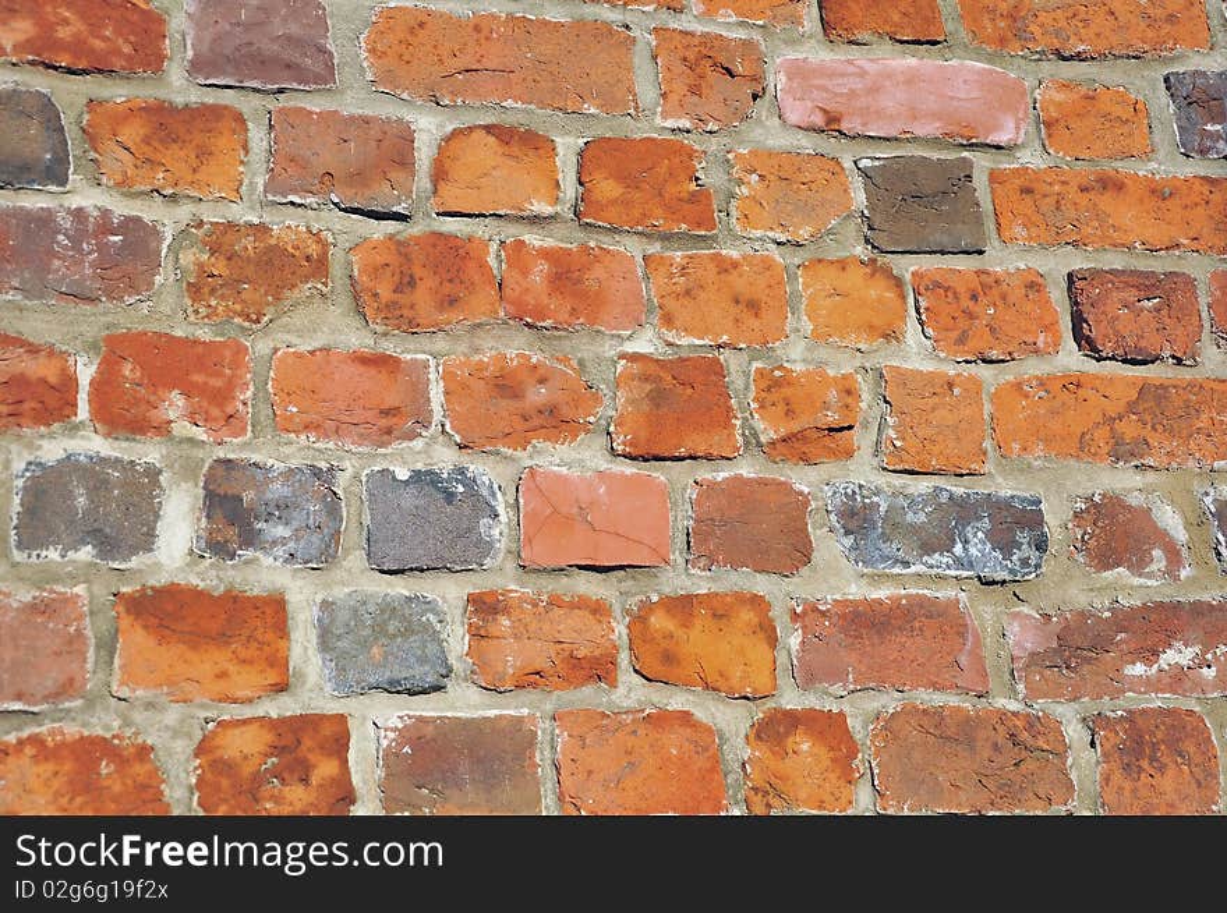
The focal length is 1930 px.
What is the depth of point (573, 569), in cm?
145.8
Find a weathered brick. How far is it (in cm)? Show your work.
Pixel: (502, 62)
Edges: (363, 48), (633, 73)
Size in the image = √((633 - 363)² + (73 - 48)²) = 271 px
Physical size ≈ 21.5 cm
Depth = focal length · physical size / size in the image = 1930 · 21.5 / 271 = 153.1 cm
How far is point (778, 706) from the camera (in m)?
1.467
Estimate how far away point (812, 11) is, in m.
1.591
